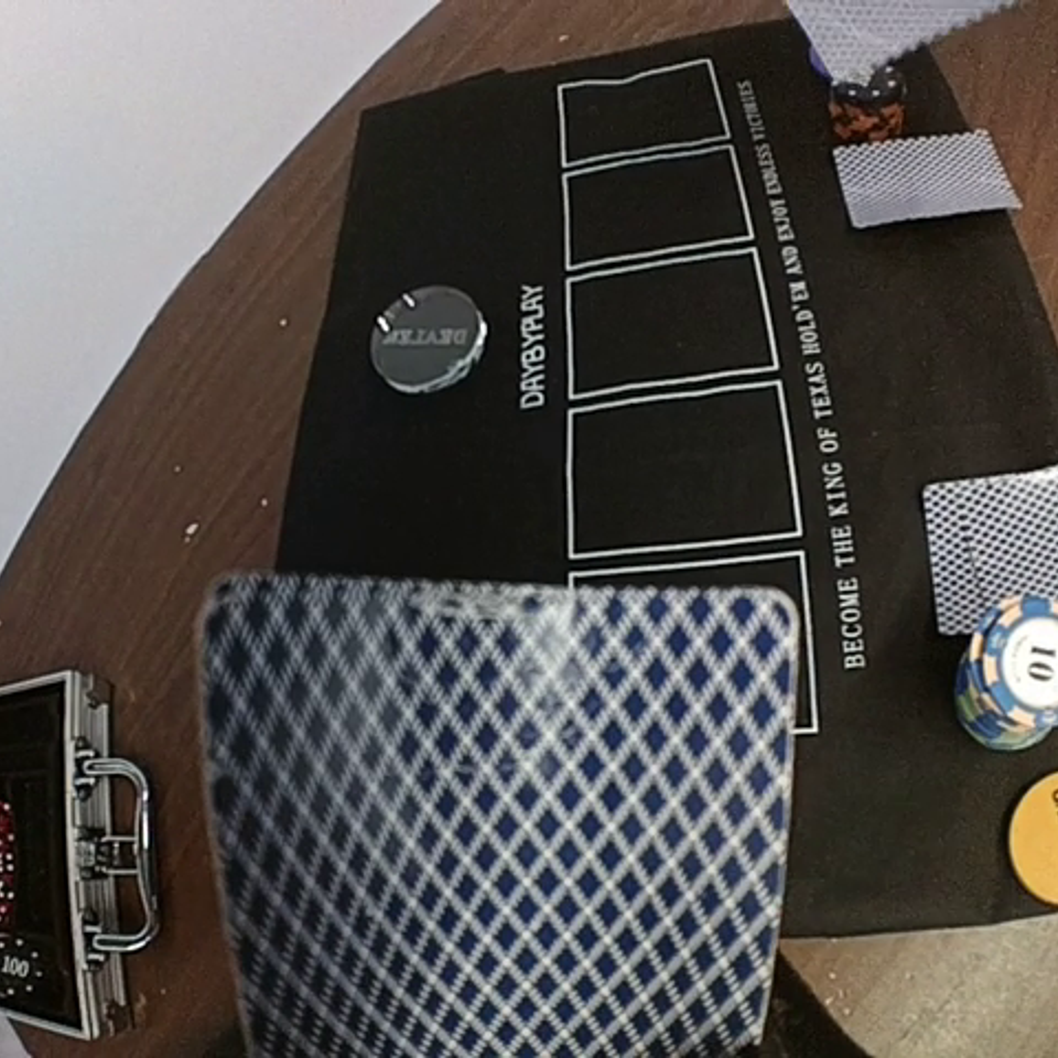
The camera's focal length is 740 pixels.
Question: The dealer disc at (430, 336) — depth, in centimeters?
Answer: 36.2 cm

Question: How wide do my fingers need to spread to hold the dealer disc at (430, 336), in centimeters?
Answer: 5.8 cm

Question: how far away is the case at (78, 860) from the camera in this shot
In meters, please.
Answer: 0.316 m

